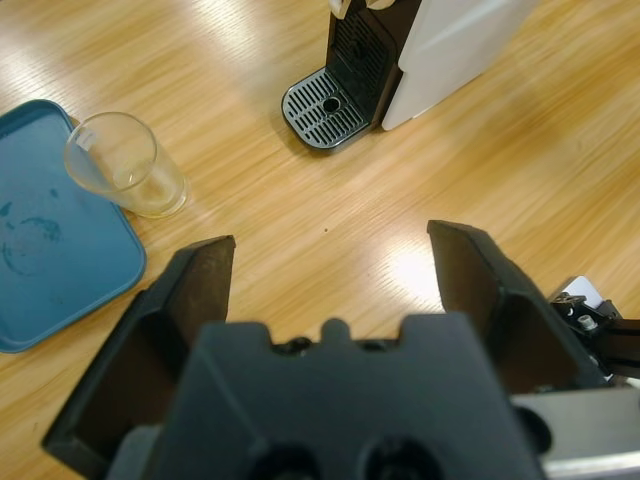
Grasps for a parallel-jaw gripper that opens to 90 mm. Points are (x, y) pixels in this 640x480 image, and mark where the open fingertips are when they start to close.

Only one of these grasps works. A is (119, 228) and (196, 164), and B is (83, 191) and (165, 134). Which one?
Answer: B

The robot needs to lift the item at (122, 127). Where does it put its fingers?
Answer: [[93, 204], [165, 133]]

